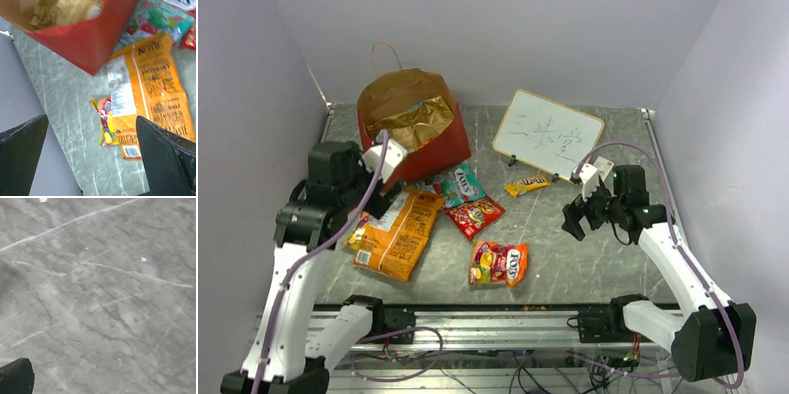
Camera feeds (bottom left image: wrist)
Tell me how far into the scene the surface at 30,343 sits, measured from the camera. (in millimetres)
275mm

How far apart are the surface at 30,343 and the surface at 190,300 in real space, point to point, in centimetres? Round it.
14cm

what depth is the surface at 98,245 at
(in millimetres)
273mm

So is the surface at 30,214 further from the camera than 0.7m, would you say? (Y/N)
N

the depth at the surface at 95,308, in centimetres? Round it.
27cm

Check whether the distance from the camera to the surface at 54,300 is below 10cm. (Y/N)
N

